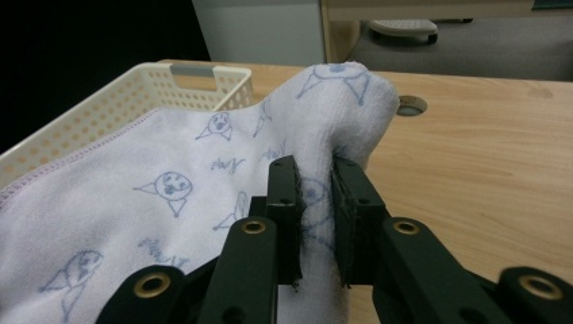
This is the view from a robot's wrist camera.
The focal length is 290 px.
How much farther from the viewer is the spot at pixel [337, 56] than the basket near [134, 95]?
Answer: 1109 millimetres
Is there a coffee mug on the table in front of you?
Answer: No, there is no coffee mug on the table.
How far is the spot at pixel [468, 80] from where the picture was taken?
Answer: 402 millimetres
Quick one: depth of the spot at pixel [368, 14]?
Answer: 1289 millimetres
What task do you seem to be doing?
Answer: I seem to be moving a patterned cloth into or out of the cream-coloured basket.
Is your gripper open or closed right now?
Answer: It is closed on a fold of fabric pinched between its fingers.
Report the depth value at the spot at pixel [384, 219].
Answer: 73 millimetres
